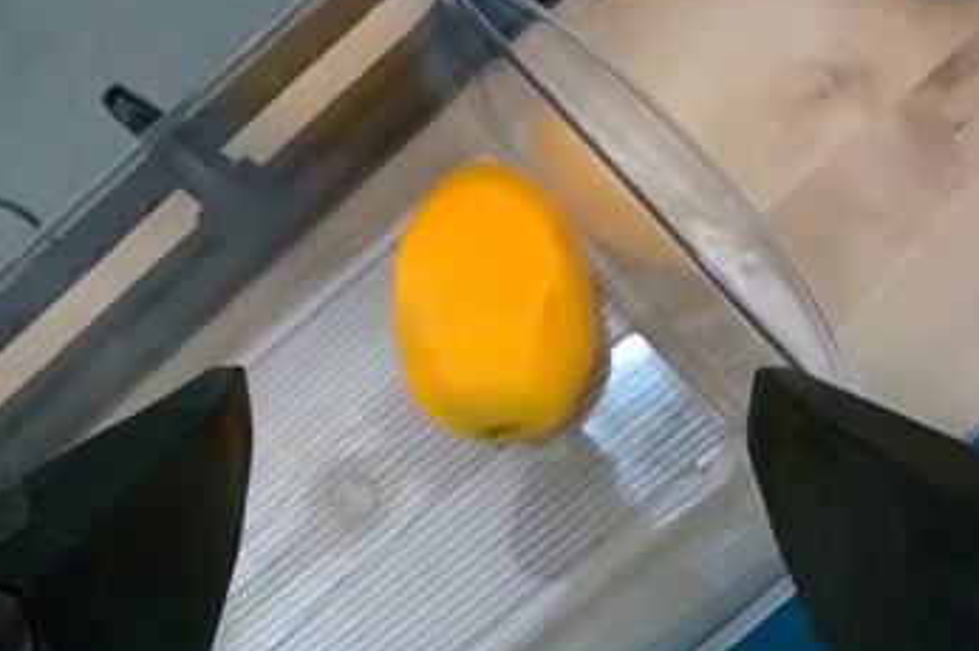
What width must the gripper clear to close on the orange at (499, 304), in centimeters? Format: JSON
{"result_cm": 5.3}

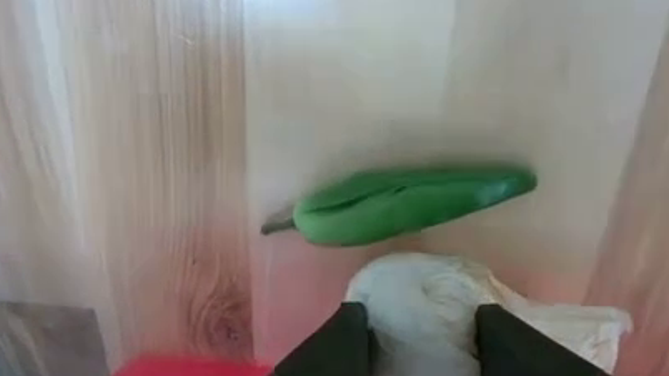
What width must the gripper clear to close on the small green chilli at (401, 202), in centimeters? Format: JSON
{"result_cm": 1.5}

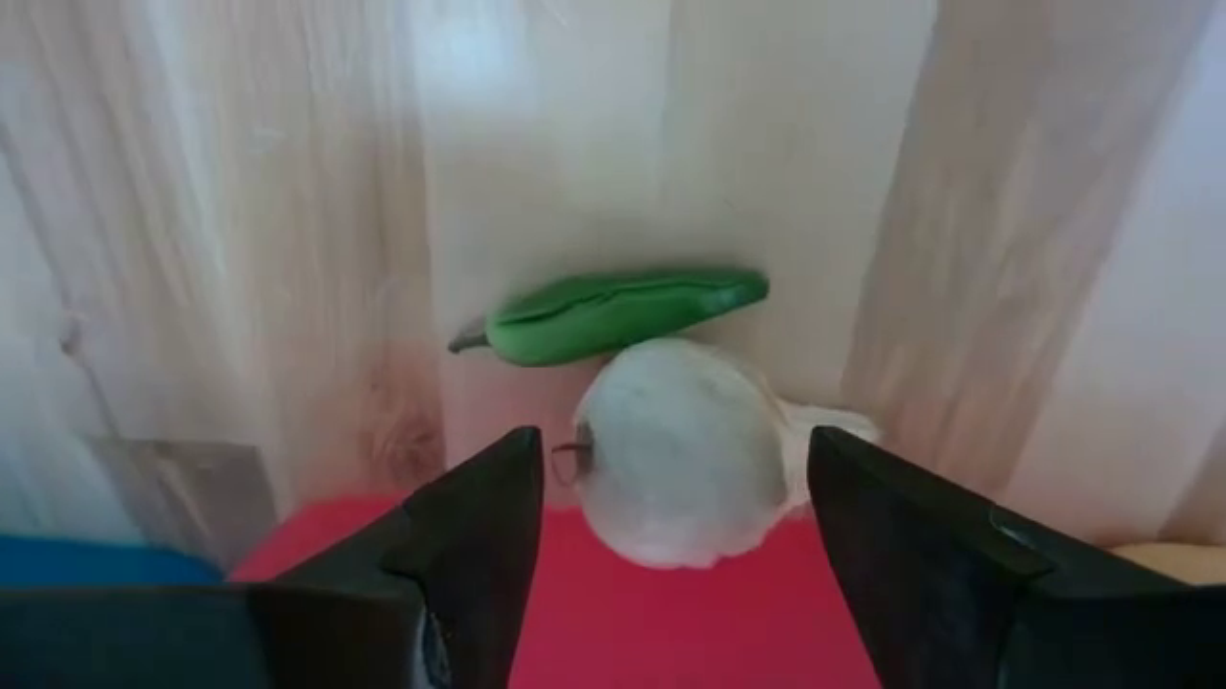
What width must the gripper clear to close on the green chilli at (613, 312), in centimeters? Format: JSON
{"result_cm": 1.5}

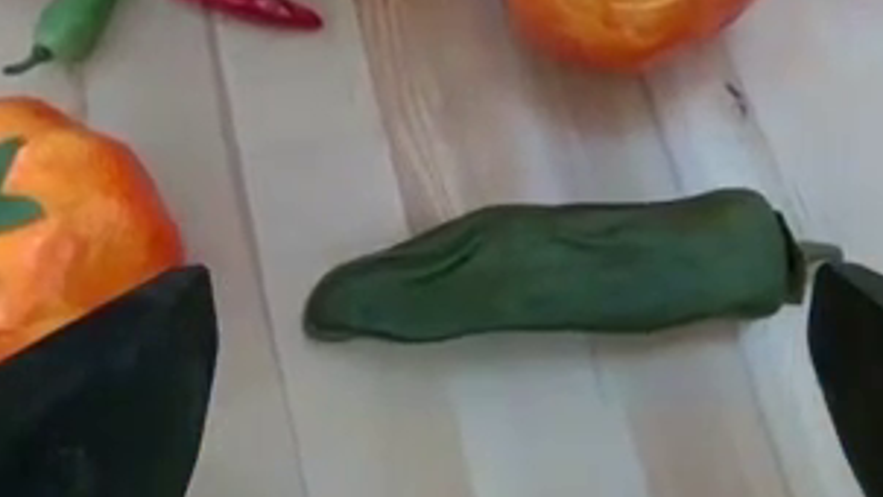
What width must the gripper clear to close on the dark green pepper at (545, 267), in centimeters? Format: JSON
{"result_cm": 3.1}

